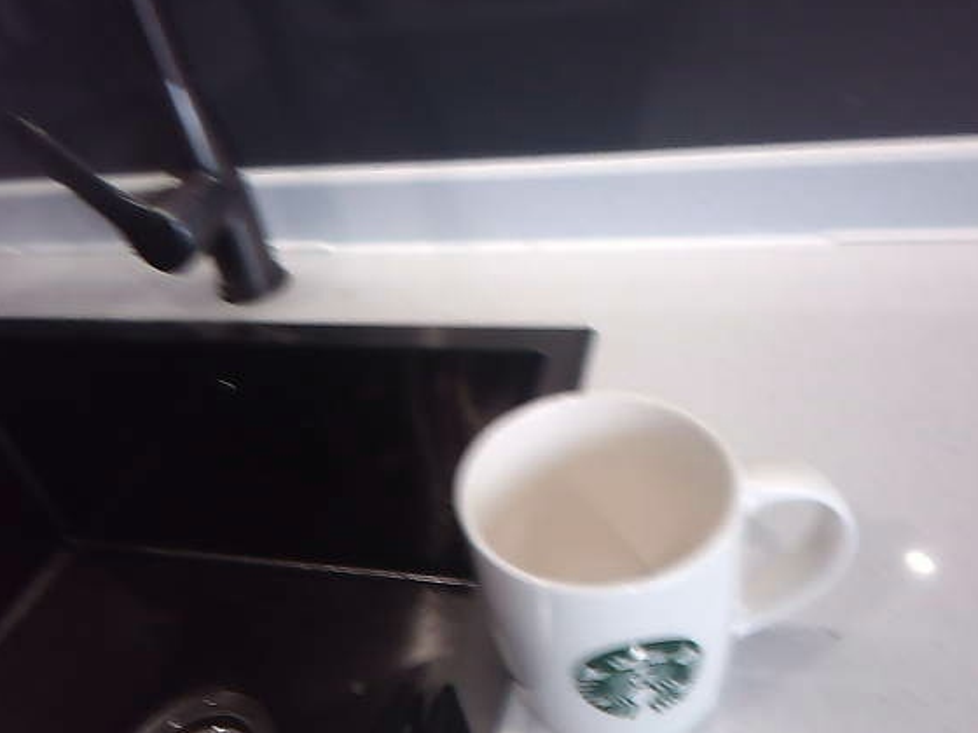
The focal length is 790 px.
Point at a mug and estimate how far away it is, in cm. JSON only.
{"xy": [606, 510], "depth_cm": 28.6}
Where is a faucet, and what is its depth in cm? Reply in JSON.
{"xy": [206, 213], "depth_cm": 48.5}
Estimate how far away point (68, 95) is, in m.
0.58
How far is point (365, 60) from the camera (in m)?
0.52
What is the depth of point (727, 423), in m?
0.38
